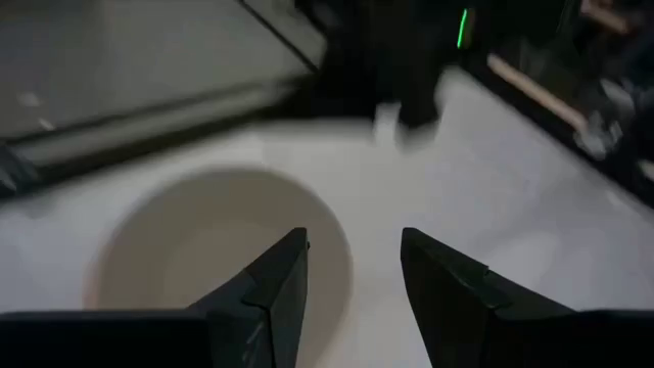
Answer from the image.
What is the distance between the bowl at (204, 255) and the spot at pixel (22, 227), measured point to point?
About 15.8 centimetres
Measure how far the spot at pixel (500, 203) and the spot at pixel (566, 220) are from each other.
About 11.4 centimetres
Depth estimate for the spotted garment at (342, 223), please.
Not in this picture
